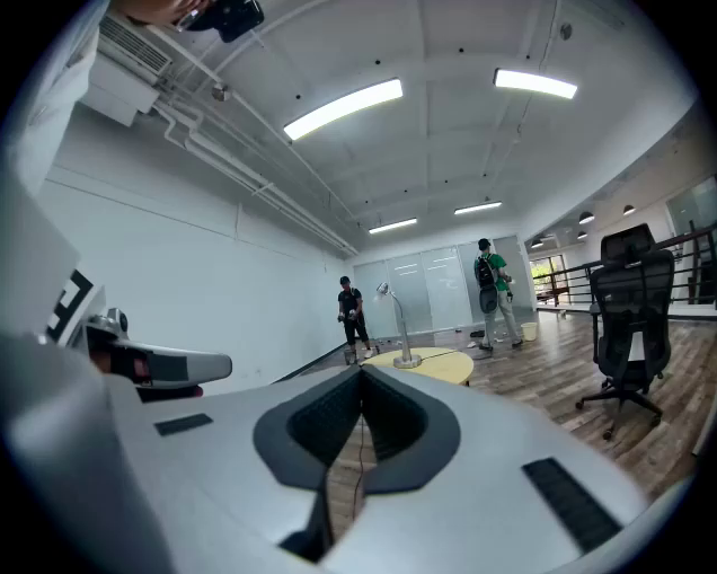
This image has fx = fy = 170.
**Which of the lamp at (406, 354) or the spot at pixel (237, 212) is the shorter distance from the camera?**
The lamp at (406, 354)

